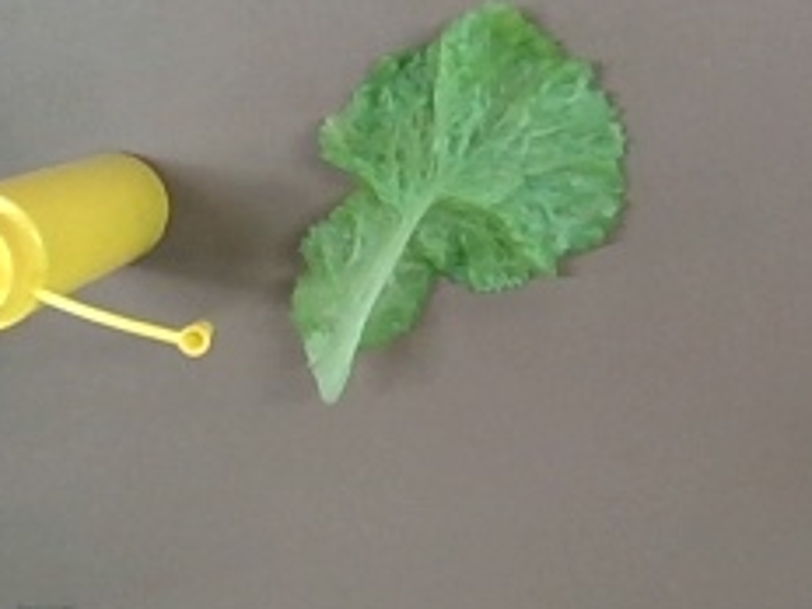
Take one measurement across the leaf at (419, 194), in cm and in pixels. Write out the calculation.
True size ≈ 14.2 cm
Opposite edges: (305, 261), (599, 91)
Apparent size = √((599 - 305)² + (261 - 91)²) = 340 px
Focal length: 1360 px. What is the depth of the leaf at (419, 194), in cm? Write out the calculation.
Depth = focal length × true size / apparent size = 1360 × 14.2 / 340 = 56.8 cm
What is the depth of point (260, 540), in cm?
59.7
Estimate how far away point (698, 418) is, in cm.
58.9
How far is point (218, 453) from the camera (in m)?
0.59
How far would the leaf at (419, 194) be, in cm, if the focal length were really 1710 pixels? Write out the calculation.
Depth = focal length × true size / apparent size = 1710 × 14.2 / 340 = 71.4 cm
